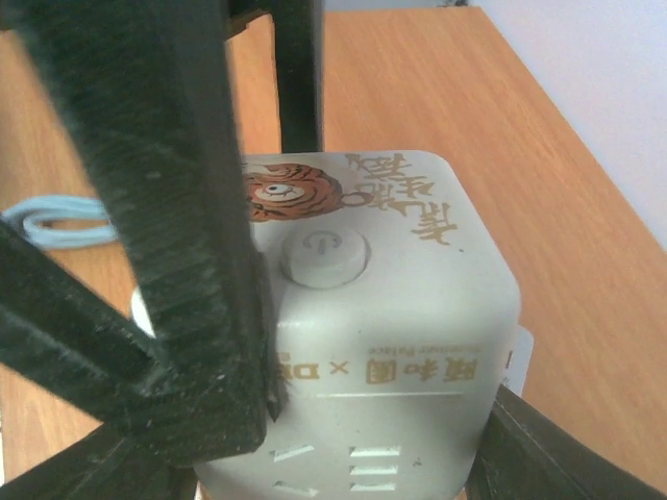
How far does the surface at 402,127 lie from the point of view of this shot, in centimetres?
roughly 50.9 centimetres

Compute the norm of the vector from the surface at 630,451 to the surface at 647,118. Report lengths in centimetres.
roughly 38.0 centimetres

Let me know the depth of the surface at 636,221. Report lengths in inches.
roughly 20.5 inches

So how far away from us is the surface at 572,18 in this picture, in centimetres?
roughly 54.7 centimetres

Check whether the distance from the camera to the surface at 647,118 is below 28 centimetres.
no

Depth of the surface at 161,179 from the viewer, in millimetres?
roughly 35 millimetres

